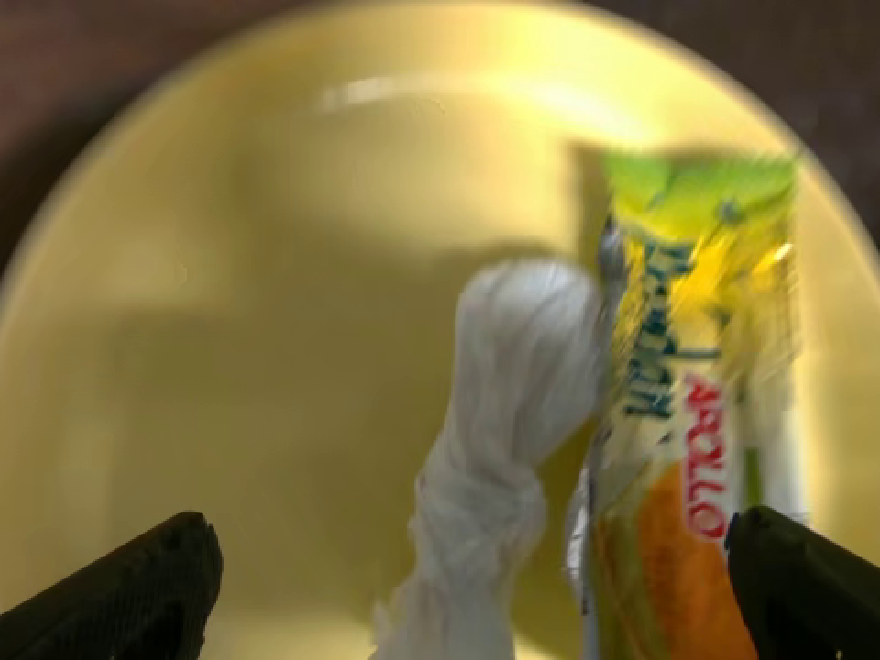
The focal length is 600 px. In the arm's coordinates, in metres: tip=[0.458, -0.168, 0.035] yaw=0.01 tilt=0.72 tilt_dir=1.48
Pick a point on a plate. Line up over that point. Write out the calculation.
Plate: pixel (358, 156)
Going straight down, the gripper lands at: (454, 531)
Offset right in the image ~ -0.024 m
Offset up in the image ~ 0.084 m
Image right, in the arm's axes = (cos(yaw), sin(yaw)) = (cos(0.01), sin(0.01)) = (1.000, 0.010)
Image up, in the arm's axes = (-sin(yaw), cos(yaw)) = (-0.010, 1.000)
Move = offset right * image right + offset up * image up = -0.024 * (1.000, 0.010) + 0.084 * (-0.010, 1.000) = (-0.025, 0.084) m
Target = tip + move = (0.458, -0.168) + (-0.025, 0.084) = (0.433, -0.084) m
Distance to move = sqrt((-0.025)**2 + 0.084**2) = 0.088 m
Lined up before the move (within 0.02 m)? 0.088 >= 0.02, so no
